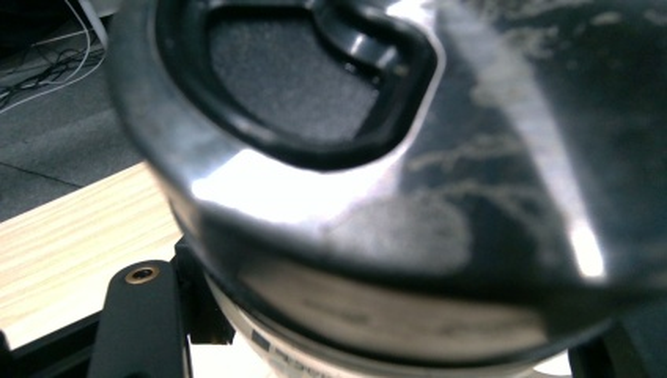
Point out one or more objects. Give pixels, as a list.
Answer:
- silver-lidded jar (378, 205)

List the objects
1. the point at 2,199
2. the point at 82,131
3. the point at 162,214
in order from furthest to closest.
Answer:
the point at 82,131 → the point at 2,199 → the point at 162,214

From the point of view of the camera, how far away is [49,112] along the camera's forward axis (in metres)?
1.450

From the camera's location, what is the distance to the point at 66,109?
1.465 meters

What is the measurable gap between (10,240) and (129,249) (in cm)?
11.9

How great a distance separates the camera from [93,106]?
1.472m

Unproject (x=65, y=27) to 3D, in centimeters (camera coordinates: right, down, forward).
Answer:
(-136.3, -82.1, 172.0)

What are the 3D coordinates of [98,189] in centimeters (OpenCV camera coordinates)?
(-24.3, 0.0, 35.0)

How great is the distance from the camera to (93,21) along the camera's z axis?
146.6 cm

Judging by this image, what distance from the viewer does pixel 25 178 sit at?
119.8cm

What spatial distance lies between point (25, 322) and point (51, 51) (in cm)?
203.7

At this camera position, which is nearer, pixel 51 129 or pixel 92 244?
pixel 92 244

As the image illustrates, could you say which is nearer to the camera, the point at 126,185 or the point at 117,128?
the point at 126,185

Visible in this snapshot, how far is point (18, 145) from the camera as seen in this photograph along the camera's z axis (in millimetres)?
1311

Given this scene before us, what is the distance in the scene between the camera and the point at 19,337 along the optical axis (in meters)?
0.264

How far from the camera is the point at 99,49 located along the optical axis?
1685mm

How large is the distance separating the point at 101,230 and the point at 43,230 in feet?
0.189

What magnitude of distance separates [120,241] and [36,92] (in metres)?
1.770
